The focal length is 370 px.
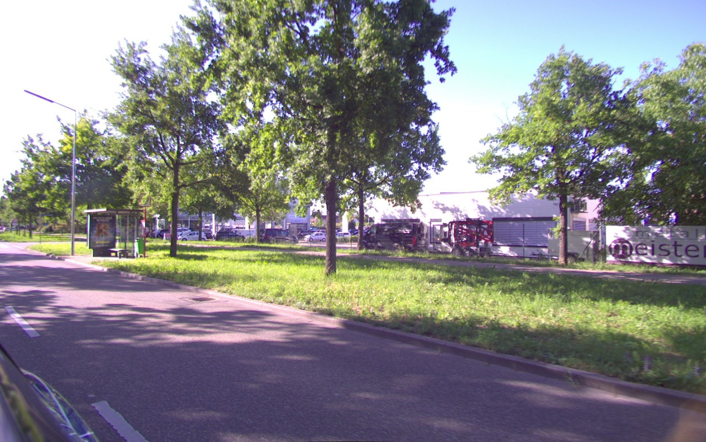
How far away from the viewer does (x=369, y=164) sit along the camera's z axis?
11041mm

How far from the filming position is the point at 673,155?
55.3 ft

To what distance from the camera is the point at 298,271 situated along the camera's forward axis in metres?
11.2

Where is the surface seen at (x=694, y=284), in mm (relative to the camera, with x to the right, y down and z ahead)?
(8638, 1562, 9137)

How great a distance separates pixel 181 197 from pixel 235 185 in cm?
465

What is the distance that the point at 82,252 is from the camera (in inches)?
910

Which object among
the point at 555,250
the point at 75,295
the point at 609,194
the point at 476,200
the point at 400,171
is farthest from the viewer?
the point at 476,200

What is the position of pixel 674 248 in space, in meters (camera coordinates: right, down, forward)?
(13.84, 1.19, 15.54)

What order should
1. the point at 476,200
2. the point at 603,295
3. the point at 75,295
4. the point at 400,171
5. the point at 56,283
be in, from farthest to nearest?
the point at 476,200, the point at 400,171, the point at 56,283, the point at 75,295, the point at 603,295

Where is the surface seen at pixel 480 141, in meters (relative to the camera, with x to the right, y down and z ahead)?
(6.00, -3.42, 16.58)

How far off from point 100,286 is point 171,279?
173cm

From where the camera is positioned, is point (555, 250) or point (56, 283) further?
point (555, 250)

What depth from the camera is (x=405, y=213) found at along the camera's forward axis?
101ft

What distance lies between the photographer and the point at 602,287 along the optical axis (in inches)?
330

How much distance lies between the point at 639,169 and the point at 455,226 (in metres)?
10.6

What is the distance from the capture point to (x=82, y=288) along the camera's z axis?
31.7ft

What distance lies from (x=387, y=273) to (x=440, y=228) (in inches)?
570

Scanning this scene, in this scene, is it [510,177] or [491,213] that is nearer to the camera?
[510,177]

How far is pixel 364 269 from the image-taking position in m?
12.4

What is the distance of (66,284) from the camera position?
1032cm

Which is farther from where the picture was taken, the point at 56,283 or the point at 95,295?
the point at 56,283

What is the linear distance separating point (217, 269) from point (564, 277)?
1112cm

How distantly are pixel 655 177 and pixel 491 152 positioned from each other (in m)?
9.22
